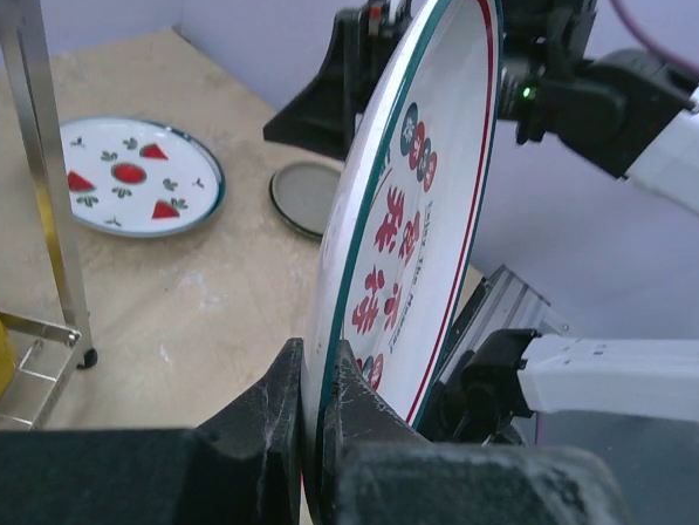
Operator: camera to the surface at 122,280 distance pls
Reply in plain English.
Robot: The surface at 122,280 lies at roughly 49.9 cm from the camera.
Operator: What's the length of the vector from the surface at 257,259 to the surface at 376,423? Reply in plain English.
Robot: The real-world distance between the surface at 257,259 and the surface at 376,423 is approximately 52.2 cm.
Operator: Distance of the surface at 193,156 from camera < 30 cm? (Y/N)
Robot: N
